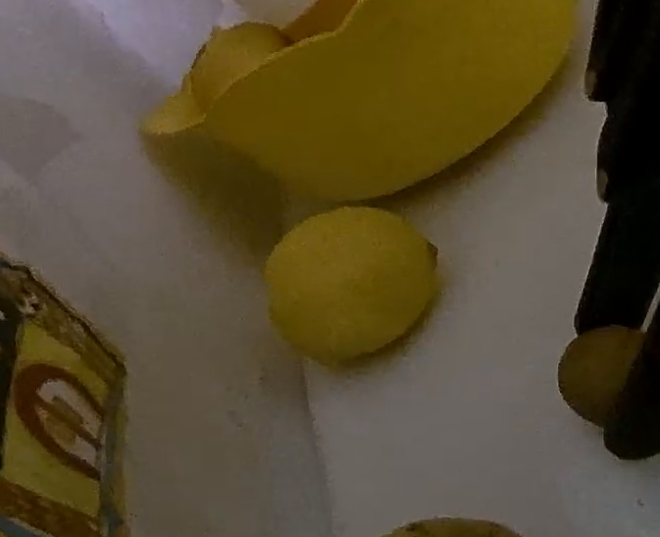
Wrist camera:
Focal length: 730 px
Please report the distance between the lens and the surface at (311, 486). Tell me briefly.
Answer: The estimated depth of the surface at (311, 486) from the camera is 23.6 cm.
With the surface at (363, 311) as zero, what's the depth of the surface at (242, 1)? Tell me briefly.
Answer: The difference in camera distance, the surface at (242, 1) minus the surface at (363, 311), is 4.5 cm.
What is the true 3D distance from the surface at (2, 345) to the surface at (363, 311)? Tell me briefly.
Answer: Measured point to point, the surface at (2, 345) and the surface at (363, 311) are 12.3 cm apart.
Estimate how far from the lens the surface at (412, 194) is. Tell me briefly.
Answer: The distance between the lens and the surface at (412, 194) is 33.0 cm.
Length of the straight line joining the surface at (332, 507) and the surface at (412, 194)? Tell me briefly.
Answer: The 3D distance between the surface at (332, 507) and the surface at (412, 194) comes to 15.4 cm.
